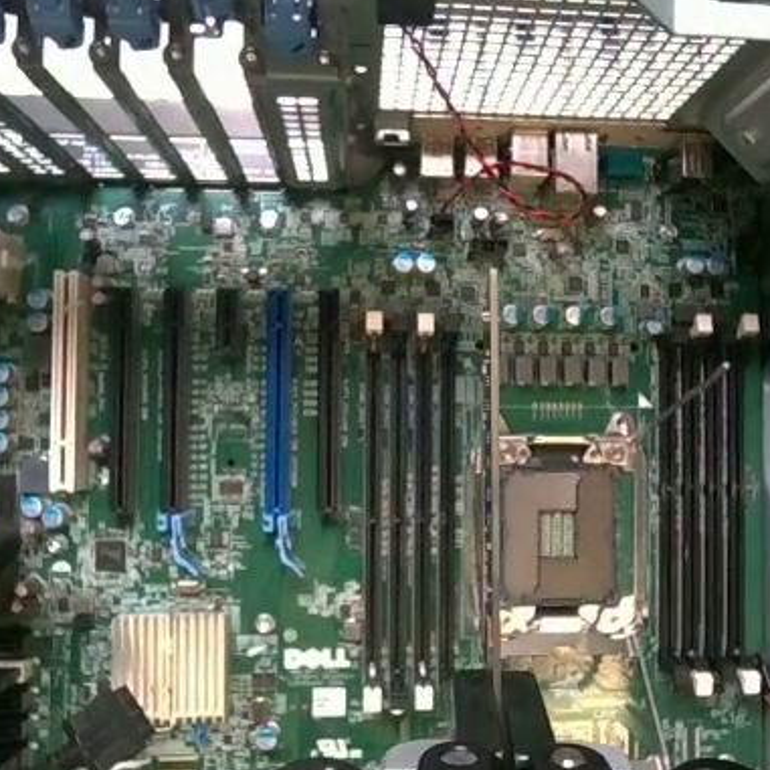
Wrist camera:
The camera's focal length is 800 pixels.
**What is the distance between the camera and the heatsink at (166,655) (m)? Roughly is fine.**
Estimated at 0.32 m.

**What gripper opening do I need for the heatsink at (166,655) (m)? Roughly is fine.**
My estimate is 0.04 m.

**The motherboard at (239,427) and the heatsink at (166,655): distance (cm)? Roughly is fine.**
~10 cm

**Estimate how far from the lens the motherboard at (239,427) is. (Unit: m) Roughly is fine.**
It's about 0.33 m away.

